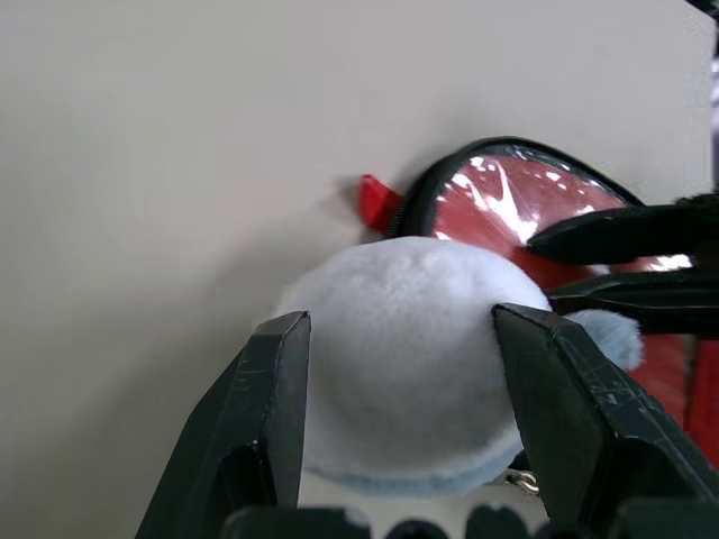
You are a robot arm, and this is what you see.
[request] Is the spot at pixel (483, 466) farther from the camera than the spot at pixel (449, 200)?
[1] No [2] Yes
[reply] 1
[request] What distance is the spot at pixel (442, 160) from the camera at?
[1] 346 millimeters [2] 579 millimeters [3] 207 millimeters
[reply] 3
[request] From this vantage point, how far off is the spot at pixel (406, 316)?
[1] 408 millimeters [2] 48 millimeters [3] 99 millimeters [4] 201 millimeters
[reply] 3
